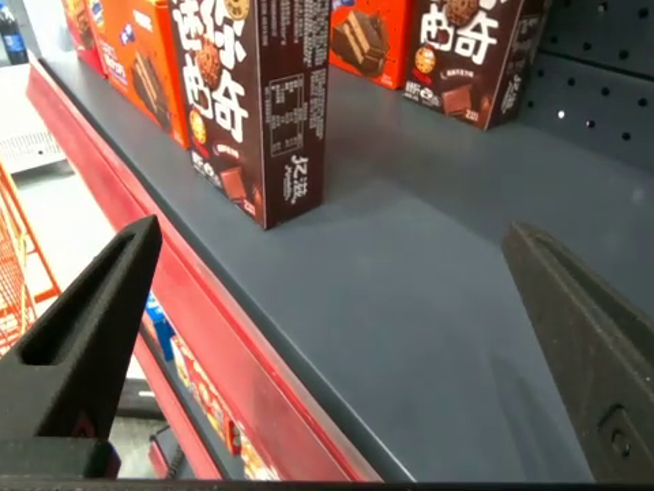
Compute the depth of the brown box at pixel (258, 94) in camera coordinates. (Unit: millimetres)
The distance between the lens and the brown box at pixel (258, 94) is 223 mm.
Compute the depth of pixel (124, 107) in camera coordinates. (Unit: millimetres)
The distance between the lens and pixel (124, 107) is 393 mm.
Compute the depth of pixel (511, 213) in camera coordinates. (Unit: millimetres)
The distance between the lens and pixel (511, 213) is 310 mm.
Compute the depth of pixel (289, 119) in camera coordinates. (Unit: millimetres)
The distance between the lens and pixel (289, 119) is 242 mm.
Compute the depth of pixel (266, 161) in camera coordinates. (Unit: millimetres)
The distance between the lens and pixel (266, 161) is 248 mm.
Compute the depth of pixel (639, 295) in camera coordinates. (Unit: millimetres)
The distance between the lens and pixel (639, 295) is 260 mm.
